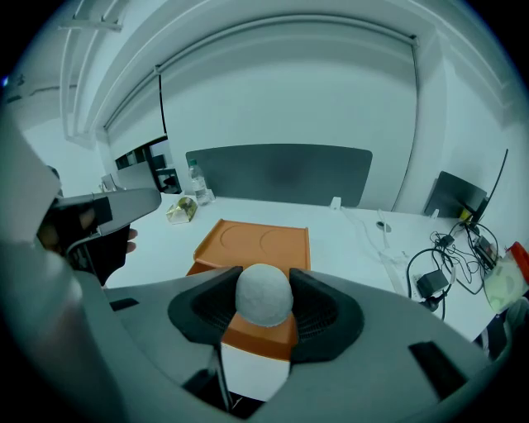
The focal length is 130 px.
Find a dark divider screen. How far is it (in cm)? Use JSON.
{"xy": [281, 169], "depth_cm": 49.3}
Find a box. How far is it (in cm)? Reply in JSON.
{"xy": [252, 245], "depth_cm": 28.7}
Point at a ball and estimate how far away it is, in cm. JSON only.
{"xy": [264, 296], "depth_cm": 7.8}
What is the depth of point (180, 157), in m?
0.902
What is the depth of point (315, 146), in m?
0.412
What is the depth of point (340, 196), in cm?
48.5
